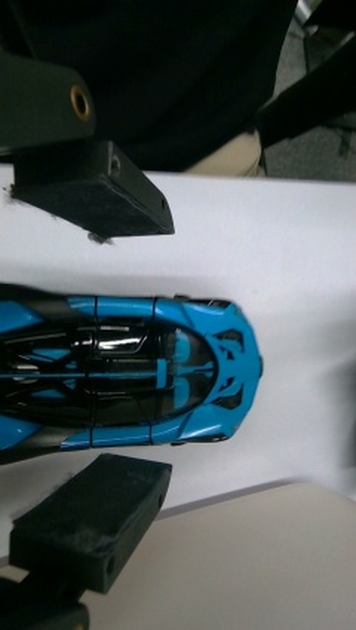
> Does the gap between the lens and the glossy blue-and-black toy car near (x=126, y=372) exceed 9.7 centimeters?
Yes
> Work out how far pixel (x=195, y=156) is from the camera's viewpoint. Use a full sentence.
From where the picture was taken, pixel (x=195, y=156) is about 26.6 centimeters away.
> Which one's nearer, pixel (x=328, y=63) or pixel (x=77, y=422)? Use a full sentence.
Between pixel (x=328, y=63) and pixel (x=77, y=422), the one closer to the camera is pixel (x=77, y=422).
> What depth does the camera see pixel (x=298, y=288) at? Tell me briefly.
Pixel (x=298, y=288) is at a depth of 19.9 centimeters.
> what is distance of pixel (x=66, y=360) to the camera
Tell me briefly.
The image puts pixel (x=66, y=360) at a depth of 12.1 centimeters.
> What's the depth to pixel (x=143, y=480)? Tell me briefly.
From the lens, pixel (x=143, y=480) is about 8.9 centimeters away.
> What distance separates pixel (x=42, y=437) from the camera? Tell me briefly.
The depth of pixel (x=42, y=437) is 12.0 centimeters.
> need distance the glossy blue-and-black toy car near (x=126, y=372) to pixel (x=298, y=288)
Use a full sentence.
The real-world distance between the glossy blue-and-black toy car near (x=126, y=372) and pixel (x=298, y=288) is approximately 12.5 centimeters.
